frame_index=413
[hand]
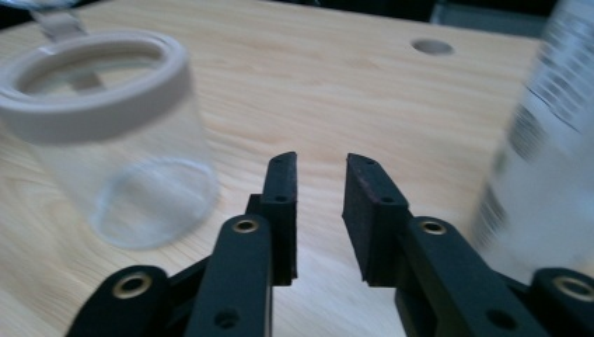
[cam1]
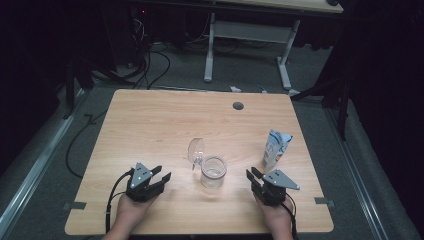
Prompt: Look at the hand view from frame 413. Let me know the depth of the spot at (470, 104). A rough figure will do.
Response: Around 0.28 metres

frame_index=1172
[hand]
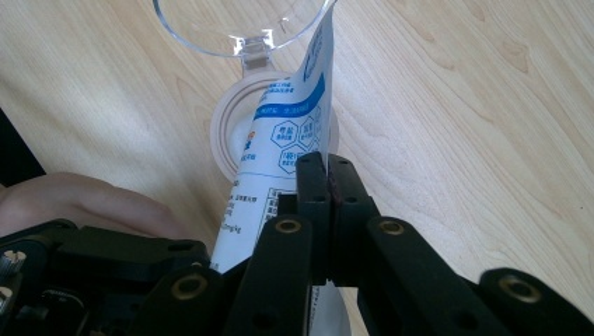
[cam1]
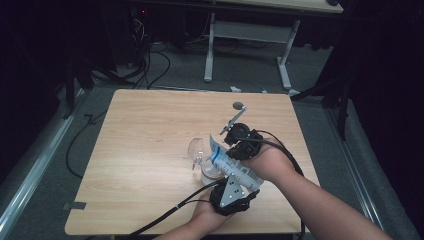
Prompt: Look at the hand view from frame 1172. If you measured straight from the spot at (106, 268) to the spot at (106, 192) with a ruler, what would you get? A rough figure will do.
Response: Around 0.06 metres

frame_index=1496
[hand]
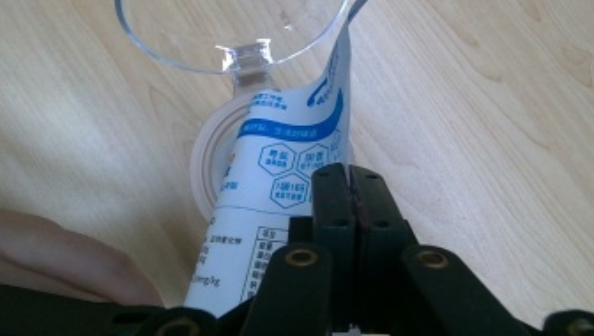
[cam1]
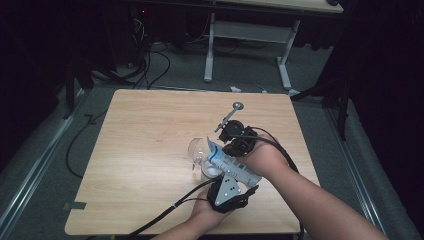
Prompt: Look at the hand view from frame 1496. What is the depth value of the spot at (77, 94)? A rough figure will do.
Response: Around 0.27 metres

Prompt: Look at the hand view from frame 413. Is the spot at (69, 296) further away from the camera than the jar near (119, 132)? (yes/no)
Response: Yes

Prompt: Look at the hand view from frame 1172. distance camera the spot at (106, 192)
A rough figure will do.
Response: Around 0.15 metres

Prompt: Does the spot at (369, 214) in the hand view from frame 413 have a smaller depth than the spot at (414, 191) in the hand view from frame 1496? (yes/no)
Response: Yes

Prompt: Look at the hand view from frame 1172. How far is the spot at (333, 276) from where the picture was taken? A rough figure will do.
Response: Around 0.09 metres

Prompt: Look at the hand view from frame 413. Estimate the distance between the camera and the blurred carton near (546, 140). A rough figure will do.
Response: Around 0.11 metres

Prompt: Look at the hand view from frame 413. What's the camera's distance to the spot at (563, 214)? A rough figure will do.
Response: Around 0.11 metres

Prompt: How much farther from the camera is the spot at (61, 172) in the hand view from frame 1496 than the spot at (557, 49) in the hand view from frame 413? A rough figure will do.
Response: 0.15 metres

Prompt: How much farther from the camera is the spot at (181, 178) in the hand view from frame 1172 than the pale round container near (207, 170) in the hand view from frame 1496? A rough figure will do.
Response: 0.09 metres

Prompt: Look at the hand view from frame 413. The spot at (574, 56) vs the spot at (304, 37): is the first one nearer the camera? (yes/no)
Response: Yes

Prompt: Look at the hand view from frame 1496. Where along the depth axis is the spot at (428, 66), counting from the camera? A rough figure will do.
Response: Around 0.29 metres

